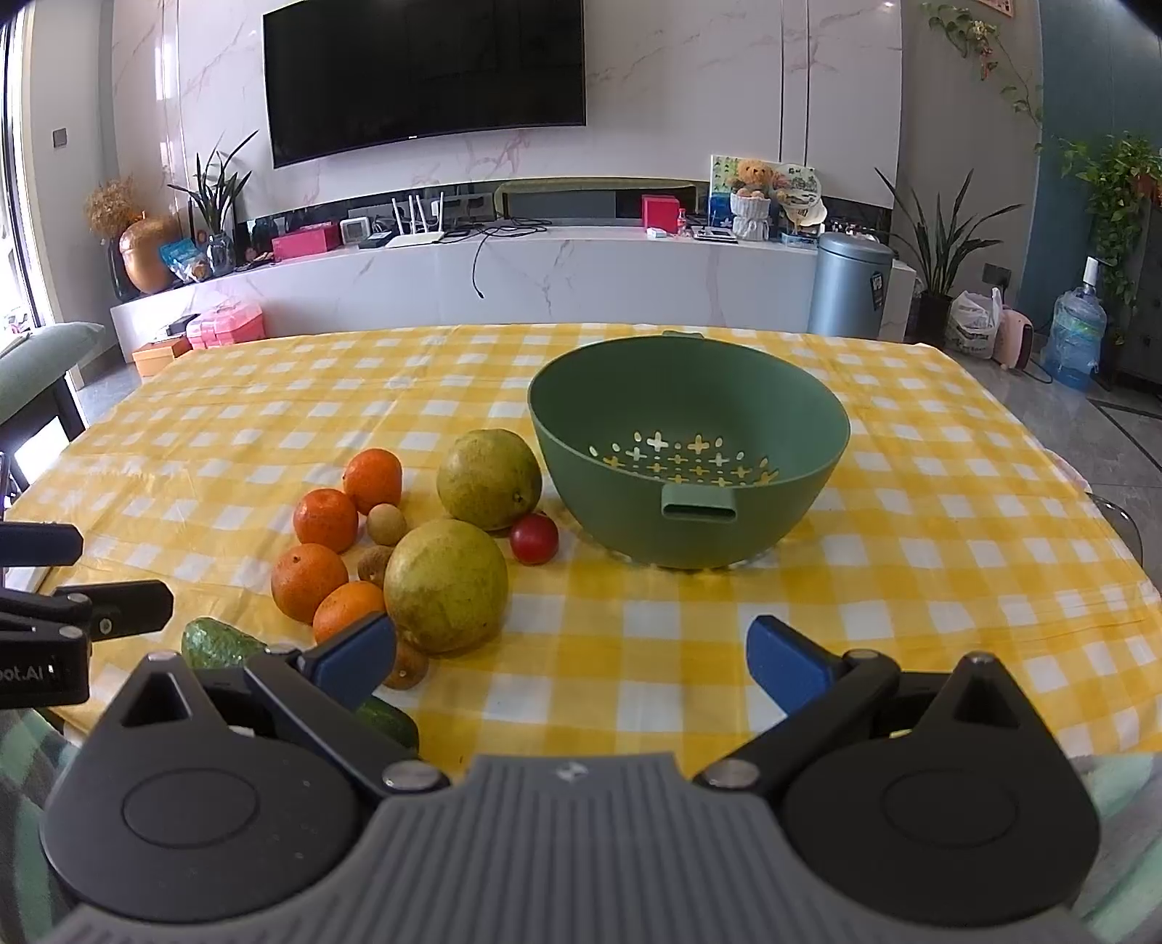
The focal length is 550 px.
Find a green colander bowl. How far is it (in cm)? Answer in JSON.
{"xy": [691, 451], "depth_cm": 42.2}
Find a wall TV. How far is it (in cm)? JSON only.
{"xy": [425, 77], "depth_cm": 147.0}
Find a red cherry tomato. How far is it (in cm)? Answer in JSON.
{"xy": [534, 538], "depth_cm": 31.9}
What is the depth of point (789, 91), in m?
1.47
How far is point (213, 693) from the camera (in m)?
0.07
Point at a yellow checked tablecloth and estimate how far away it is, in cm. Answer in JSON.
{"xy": [945, 552], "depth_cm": 31.6}
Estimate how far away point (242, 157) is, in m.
1.69
